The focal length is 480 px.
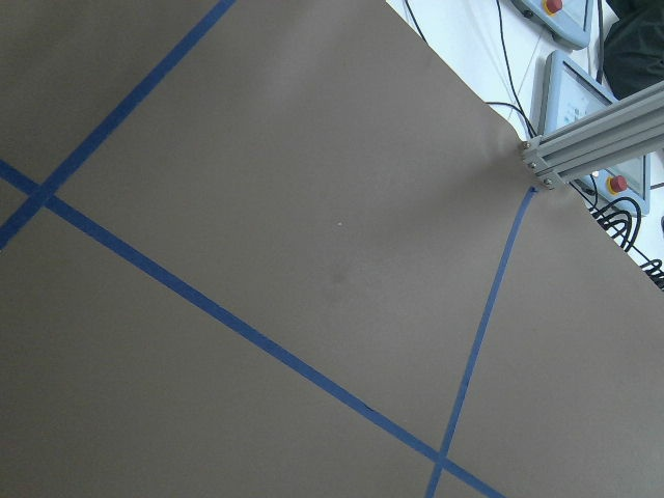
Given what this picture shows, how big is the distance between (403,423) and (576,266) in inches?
13.38

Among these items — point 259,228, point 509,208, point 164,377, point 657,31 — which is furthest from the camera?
point 657,31

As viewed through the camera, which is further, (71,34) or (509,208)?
(509,208)

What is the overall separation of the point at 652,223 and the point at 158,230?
96.9 centimetres

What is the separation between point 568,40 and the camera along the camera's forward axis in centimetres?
90.8

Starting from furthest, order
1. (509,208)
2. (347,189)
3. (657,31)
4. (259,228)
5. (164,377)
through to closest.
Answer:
(657,31), (509,208), (347,189), (259,228), (164,377)

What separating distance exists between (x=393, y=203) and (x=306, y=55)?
16.8cm

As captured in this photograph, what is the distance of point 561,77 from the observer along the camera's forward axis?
2.791 ft

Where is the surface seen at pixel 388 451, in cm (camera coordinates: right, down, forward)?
(5.0, 17.7, 42.4)

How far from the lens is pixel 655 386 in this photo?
0.660 m

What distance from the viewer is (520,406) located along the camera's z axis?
0.519 meters

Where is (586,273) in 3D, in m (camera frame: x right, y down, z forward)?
(0.333, 0.029, 0.630)

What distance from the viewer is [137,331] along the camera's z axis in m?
0.340

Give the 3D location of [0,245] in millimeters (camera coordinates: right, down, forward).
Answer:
(-214, -4, 309)

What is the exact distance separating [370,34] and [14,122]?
0.352m

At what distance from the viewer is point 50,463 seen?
299mm

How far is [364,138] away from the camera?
1.586ft

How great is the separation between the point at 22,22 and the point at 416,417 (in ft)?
1.476

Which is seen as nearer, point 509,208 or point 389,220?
point 389,220

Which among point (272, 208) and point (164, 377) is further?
point (272, 208)

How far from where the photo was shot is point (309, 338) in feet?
1.338

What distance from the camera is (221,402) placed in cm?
36.0

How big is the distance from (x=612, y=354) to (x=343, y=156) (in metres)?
0.447
